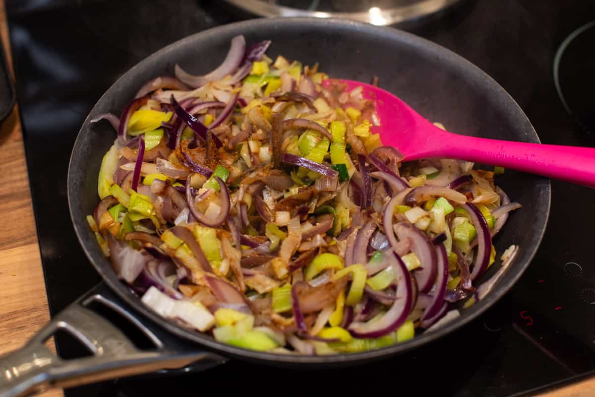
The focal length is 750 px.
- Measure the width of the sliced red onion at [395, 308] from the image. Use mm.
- A gripper closing on the sliced red onion at [395, 308] needs an opening of about 11 mm.
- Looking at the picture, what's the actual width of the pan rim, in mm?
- For the pan rim, the width is 255 mm.
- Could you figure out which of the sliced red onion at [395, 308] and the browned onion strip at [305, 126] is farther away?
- As for the sliced red onion at [395, 308] and the browned onion strip at [305, 126], the farther away is the browned onion strip.
